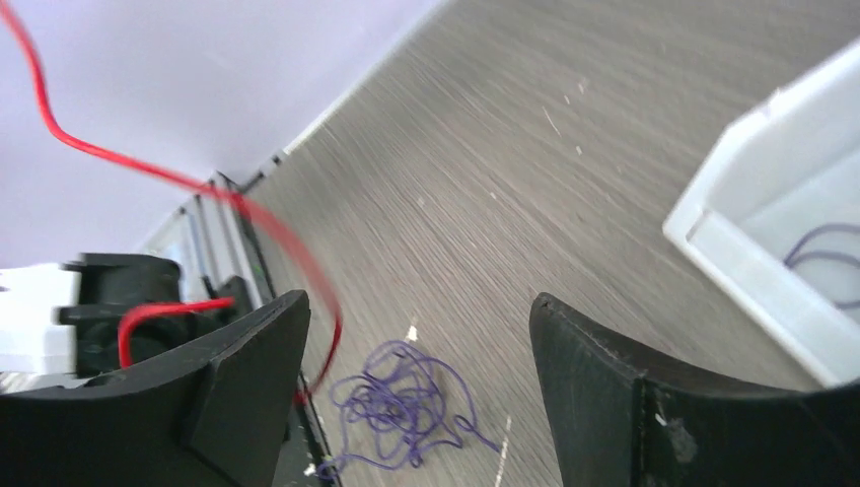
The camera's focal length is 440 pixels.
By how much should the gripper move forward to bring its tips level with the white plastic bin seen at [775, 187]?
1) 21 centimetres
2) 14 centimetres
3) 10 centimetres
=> 3) 10 centimetres
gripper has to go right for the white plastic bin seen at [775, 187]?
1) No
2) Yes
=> 2) Yes
